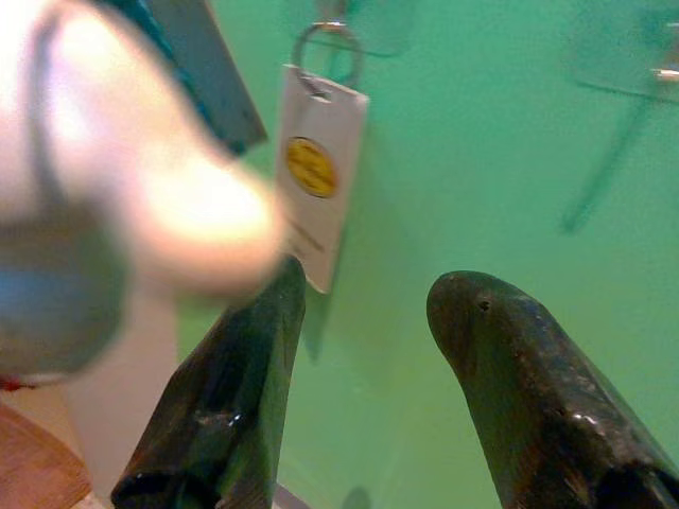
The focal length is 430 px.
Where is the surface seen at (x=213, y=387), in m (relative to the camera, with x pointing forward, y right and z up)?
(0.062, -0.018, -0.020)

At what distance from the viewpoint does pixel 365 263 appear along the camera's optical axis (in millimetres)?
168

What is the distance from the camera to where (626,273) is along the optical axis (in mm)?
121

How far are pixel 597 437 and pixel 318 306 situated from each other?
0.143 meters

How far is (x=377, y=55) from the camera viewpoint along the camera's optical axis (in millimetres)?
133

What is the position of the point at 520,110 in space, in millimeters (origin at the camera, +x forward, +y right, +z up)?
(119, 50, 39)

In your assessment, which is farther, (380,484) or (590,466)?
(380,484)

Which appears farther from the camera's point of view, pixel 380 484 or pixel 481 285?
pixel 380 484

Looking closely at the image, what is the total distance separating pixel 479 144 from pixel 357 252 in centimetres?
6.3

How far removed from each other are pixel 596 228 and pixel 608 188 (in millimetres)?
12

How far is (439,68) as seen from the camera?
0.126 meters

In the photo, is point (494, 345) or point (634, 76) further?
point (634, 76)

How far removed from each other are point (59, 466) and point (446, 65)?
1055mm

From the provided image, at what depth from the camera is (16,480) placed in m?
0.835

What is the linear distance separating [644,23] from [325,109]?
0.092 metres

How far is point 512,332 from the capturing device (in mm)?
69

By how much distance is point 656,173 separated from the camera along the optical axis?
0.359 feet

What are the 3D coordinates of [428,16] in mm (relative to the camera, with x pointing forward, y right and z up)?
(122, 25, 66)

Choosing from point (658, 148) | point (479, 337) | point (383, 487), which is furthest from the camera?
point (383, 487)

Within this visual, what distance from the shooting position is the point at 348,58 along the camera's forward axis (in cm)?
13.9

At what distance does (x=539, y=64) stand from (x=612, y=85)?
1.8cm

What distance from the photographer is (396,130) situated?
5.52 inches

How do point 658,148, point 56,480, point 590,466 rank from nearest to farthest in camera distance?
point 590,466, point 658,148, point 56,480
